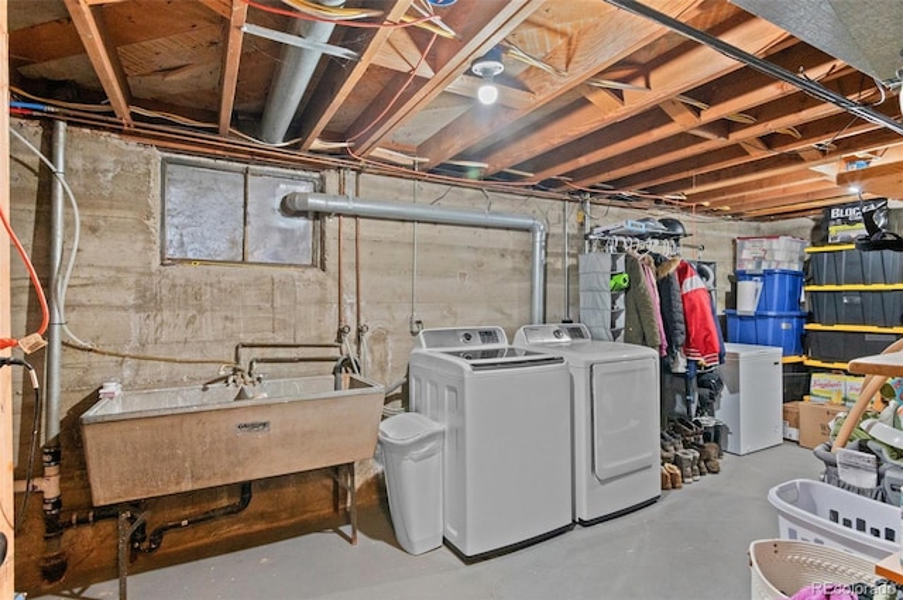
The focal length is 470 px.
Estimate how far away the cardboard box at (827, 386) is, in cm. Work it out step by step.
Endpoints: (809, 388), (845, 388)
Actual span ≈ 33.6 cm
Apparent span = 845 - 809 = 36 px
Depth = focal length · actual span / apparent span = 470 · 33.6 / 36 = 438.7 cm
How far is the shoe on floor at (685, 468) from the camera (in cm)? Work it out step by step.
Endpoints: (682, 449), (692, 481)
Actual span ≈ 25.3 cm
Apparent span = √((692 - 682)² + (481 - 449)²) = 34 px
Depth = focal length · actual span / apparent span = 470 · 25.3 / 34 = 349.7 cm
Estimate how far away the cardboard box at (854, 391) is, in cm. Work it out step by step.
Endpoints: (856, 376), (850, 406)
Actual span ≈ 27.9 cm
Apparent span = √((856 - 850)² + (406 - 376)²) = 31 px
Depth = focal length · actual span / apparent span = 470 · 27.9 / 31 = 423.0 cm
